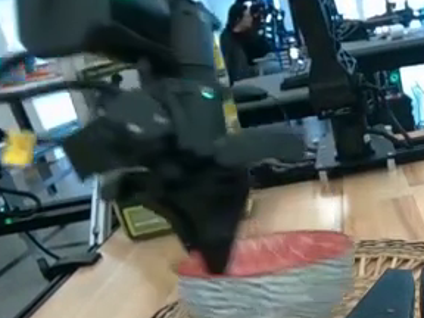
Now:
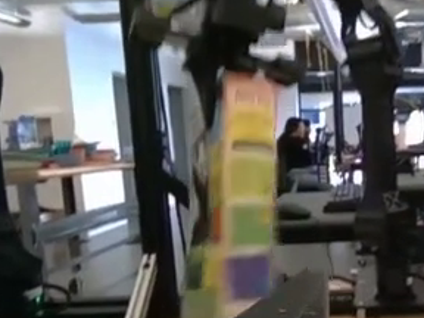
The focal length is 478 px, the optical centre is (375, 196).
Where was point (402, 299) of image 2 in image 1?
[362, 156]
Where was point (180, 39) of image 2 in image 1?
moved
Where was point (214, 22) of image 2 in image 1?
moved
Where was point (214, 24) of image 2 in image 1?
moved
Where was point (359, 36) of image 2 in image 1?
out of view
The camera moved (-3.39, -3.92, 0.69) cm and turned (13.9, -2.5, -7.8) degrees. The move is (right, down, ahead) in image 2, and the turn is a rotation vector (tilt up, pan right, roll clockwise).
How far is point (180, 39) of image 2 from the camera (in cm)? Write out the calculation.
Match in image 1: it moved, so can't triangulate
Estimated depth ≈ 48.2 cm
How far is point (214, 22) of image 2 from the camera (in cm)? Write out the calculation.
Match in image 1: it moved, so can't triangulate
Estimated depth ≈ 46.6 cm
